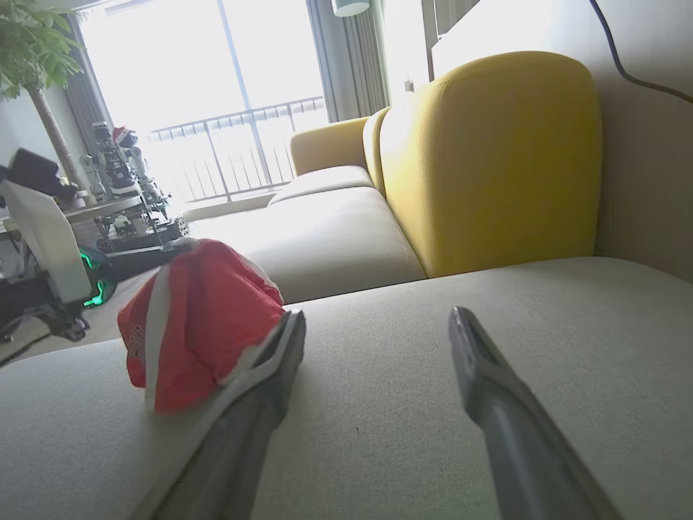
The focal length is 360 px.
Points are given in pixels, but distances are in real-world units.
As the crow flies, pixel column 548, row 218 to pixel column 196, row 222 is 389.8 cm.
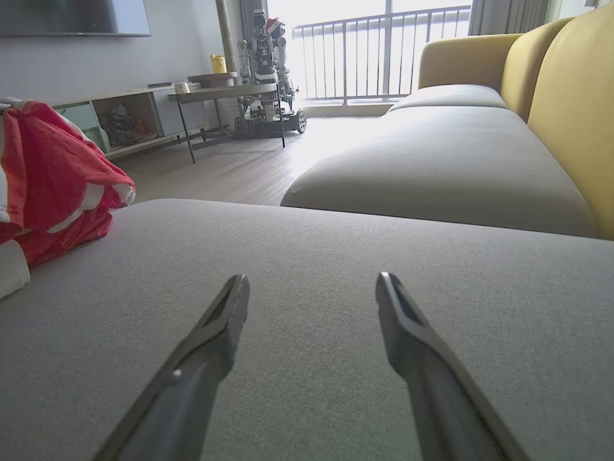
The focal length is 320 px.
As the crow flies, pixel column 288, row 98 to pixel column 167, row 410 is 324.0 cm.
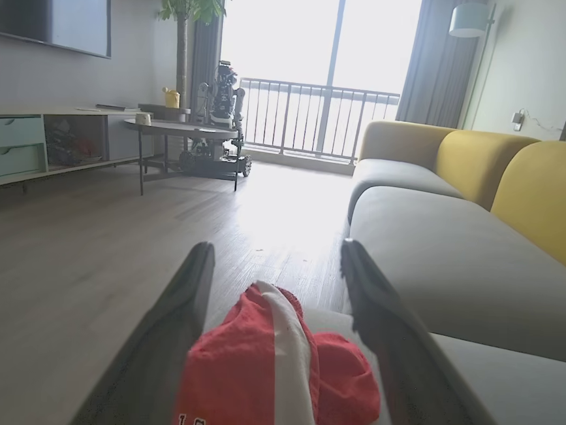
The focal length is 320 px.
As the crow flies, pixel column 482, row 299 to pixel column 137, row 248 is 130.2 cm.
